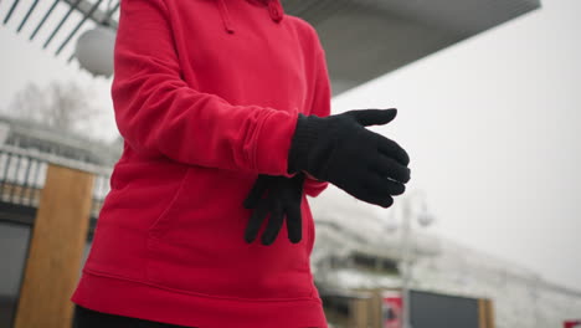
Determine whether the hoodie pocket at pixel [222, 246] or the black glove at pixel [351, 154] is closer to the camera.
[A] the black glove [B] the hoodie pocket
Answer:
A
Say the depth of the point at [232, 273].
[A] 992 mm [B] 587 mm
Answer:
A
how far away is the hoodie pocket at pixel [222, 246] from the point at [232, 273]
[A] 158 mm [B] 272 mm [C] 91 mm [D] 53 mm
Answer:
D
What's the depth of the point at [126, 60] in this frame?
[A] 8494 mm [B] 4251 mm [C] 1064 mm [D] 2127 mm
Answer:
C
